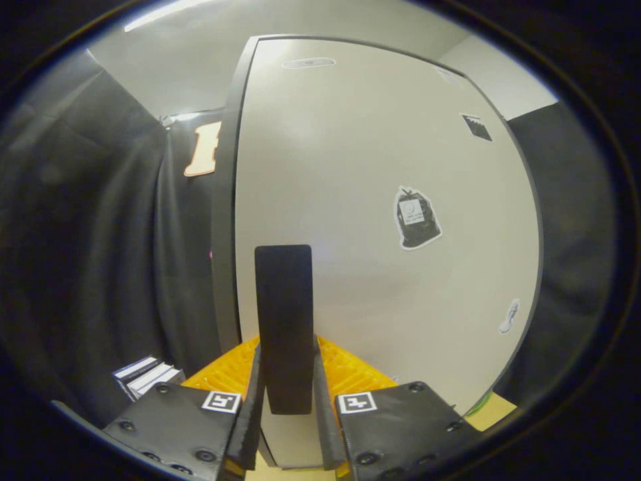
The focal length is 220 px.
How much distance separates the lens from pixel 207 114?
0.74m

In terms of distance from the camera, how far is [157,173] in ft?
2.16

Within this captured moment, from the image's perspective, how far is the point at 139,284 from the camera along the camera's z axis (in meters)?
0.55

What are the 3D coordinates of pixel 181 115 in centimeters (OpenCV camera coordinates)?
(-63.3, -70.1, 71.3)

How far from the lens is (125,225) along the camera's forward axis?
500mm

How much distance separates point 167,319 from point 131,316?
0.15 meters

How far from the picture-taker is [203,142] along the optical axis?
0.69 meters

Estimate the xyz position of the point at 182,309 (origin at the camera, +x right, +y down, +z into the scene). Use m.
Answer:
(-0.473, 0.274, 0.614)

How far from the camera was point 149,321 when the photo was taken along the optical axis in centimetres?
55.5

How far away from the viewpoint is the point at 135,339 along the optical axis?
454 mm

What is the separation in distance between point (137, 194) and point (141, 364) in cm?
62.8

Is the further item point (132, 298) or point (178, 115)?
point (178, 115)

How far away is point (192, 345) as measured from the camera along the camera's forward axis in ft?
1.99

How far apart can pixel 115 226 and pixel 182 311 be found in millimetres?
407

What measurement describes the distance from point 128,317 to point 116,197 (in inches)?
17.67

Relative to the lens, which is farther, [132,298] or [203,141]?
[203,141]

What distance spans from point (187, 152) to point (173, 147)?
88 millimetres

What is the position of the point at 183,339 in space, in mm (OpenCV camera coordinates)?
(-487, 411, 598)

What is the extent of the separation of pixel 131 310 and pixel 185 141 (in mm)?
780

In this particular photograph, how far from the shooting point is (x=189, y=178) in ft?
2.22
